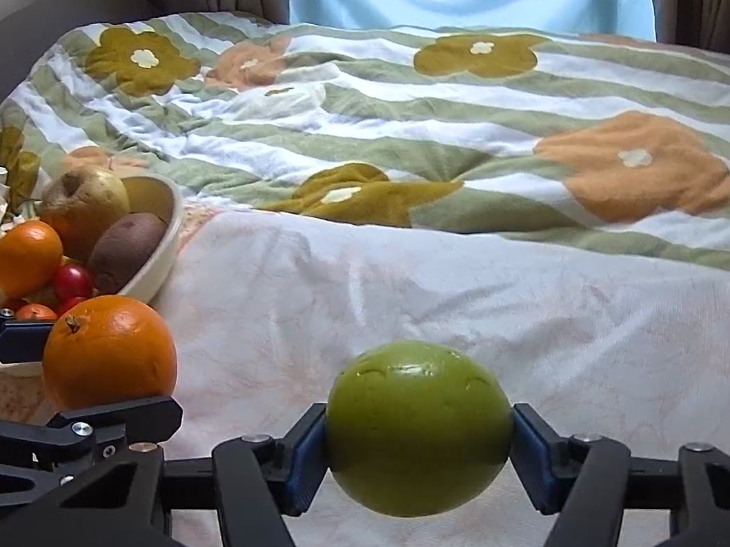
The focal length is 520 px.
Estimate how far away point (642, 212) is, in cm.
59.8
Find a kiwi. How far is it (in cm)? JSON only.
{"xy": [128, 243], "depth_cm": 28.6}
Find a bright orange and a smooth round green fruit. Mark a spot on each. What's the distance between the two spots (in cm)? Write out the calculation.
Bright orange: pixel (109, 352), depth ≈ 16.1 cm
Smooth round green fruit: pixel (419, 423), depth ≈ 11.6 cm
Gap in the image plane ≈ 11.1 cm
Depth gap = 16.1 − 11.6 = 4.5 cm
Distance = √(gap in the image plane² + depth gap²) = √(11.1² + 4.5²) = 12.0 cm
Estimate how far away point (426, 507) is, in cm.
12.1
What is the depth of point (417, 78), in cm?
93.5
